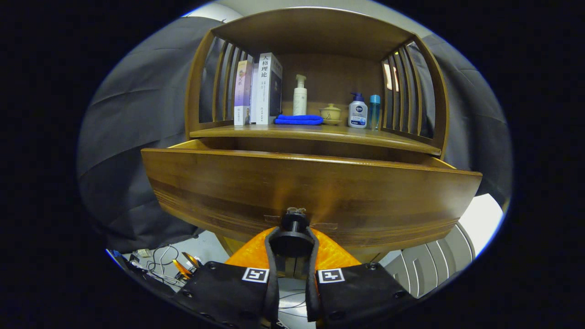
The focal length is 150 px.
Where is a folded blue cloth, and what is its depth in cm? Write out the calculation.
Pixel: (299, 119)
Opposite edges: (274, 119), (323, 120)
Span in the image = sqrt((323 - 274)^2 + (120 - 119)^2) = 49 px
Real span ≈ 13.6 cm
Distance from the camera = focal length * real span / span in the image = 150 * 13.6 / 49 = 41.6 cm
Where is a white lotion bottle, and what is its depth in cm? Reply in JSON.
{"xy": [358, 111], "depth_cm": 41.8}
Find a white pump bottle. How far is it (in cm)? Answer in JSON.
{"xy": [300, 96], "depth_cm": 41.8}
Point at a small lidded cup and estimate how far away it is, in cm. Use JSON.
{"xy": [330, 113], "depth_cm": 43.5}
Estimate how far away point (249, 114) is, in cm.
40.3
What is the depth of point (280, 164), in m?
0.119
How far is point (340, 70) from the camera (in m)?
0.438
